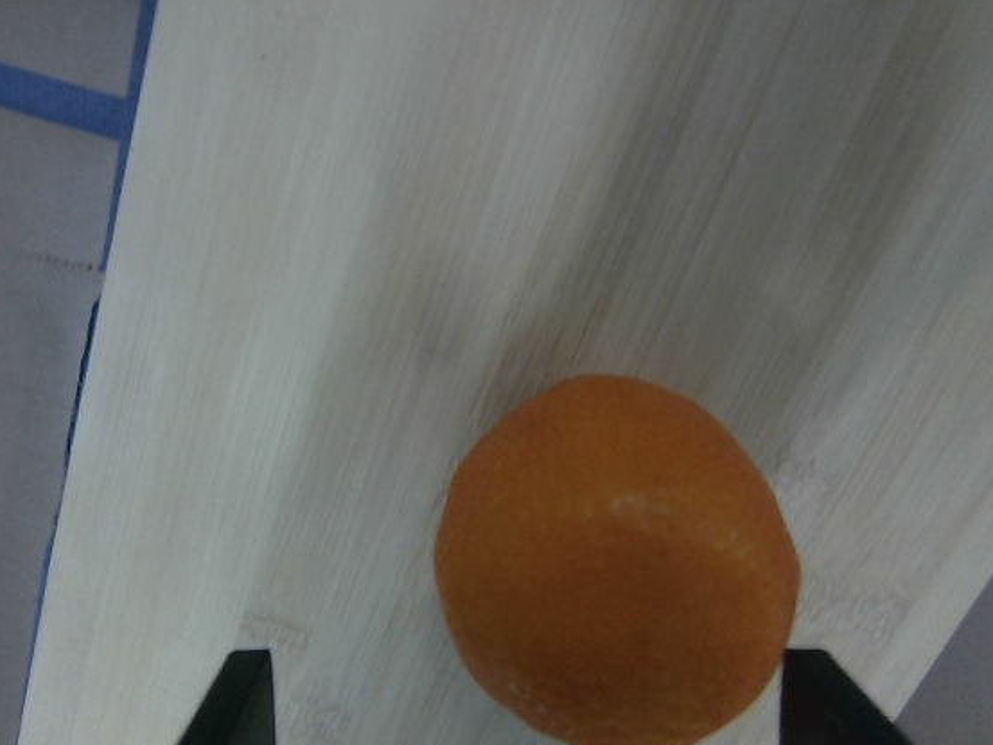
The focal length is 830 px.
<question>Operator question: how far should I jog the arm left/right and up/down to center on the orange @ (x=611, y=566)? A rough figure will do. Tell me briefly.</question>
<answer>Approximately 1 in to the right and 1 in up.</answer>
